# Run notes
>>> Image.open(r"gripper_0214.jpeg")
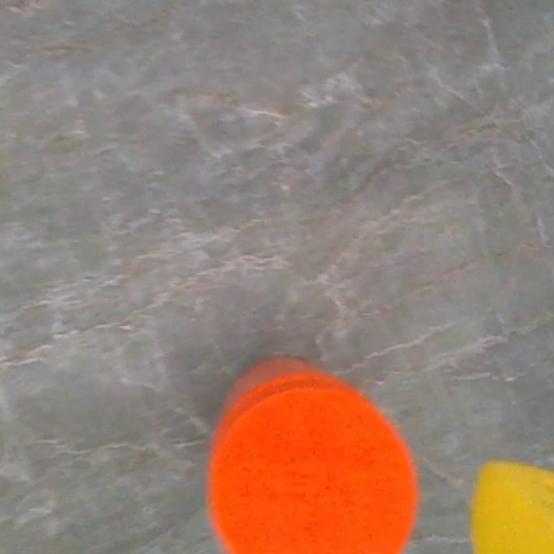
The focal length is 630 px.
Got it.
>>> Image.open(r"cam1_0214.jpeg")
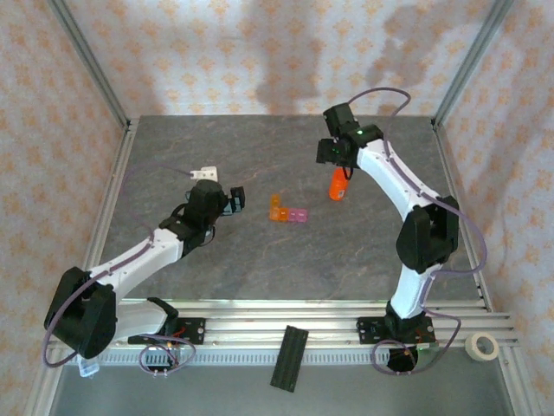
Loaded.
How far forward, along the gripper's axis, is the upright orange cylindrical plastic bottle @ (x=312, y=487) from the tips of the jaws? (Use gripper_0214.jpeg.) Approx. 0.043 m.
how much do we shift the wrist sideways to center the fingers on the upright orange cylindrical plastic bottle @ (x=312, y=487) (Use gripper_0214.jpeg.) It's 0.021 m to the right.
